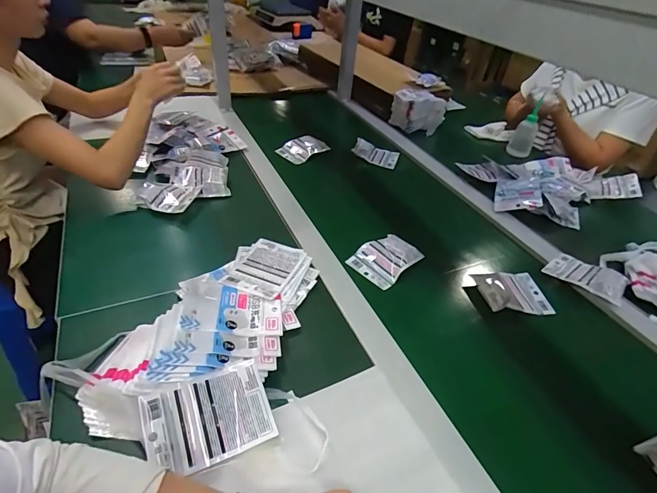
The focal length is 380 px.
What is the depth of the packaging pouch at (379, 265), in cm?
72.9
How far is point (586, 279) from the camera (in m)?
0.714
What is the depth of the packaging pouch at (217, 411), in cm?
44.2
